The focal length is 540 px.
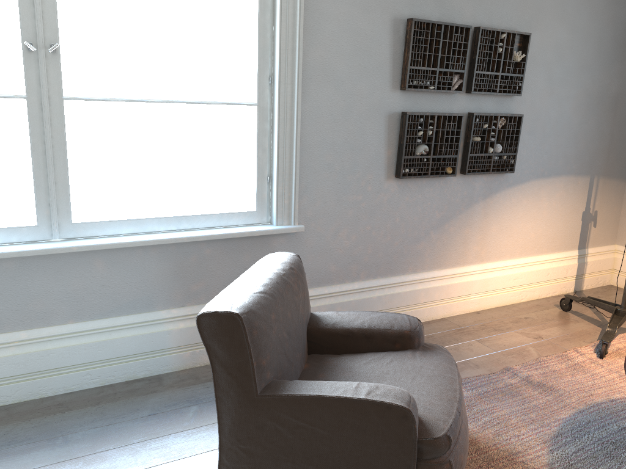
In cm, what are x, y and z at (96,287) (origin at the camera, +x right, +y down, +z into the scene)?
(-110, 29, 275)

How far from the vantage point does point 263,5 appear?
9.42ft

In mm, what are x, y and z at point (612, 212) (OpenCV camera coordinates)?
(2572, -156, 4650)

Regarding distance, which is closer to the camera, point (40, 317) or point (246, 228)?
point (40, 317)

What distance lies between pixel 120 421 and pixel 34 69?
1.66 meters

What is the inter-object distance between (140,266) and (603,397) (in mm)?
2505

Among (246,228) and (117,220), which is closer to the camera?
(117,220)

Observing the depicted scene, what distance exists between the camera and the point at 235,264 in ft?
10.1

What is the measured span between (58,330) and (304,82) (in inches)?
72.1

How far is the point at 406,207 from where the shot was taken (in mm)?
3579

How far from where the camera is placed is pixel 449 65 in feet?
11.2

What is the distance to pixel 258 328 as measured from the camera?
6.12 feet

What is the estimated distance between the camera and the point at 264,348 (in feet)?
6.19

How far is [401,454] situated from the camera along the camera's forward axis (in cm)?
176

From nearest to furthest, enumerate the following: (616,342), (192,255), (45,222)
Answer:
(45,222), (192,255), (616,342)

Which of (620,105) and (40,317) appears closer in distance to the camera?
(40,317)

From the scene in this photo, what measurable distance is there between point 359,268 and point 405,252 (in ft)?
1.21

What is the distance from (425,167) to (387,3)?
1.02 m

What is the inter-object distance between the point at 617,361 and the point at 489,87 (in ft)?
6.22

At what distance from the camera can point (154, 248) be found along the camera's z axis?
285cm

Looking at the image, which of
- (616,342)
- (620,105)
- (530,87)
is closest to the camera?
(616,342)

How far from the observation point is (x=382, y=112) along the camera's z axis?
10.9 ft

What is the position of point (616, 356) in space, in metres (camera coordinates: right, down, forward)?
(1.86, 0.77, 3.33)
